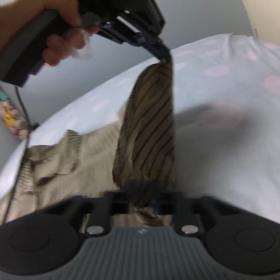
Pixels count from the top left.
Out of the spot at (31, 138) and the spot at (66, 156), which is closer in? The spot at (66, 156).
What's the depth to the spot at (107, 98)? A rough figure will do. Approximately 0.50 m.
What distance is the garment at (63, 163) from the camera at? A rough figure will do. Approximately 0.32 m.
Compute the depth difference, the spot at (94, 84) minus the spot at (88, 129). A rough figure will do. Approximately 0.91 m.
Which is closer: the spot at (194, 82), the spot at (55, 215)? The spot at (55, 215).
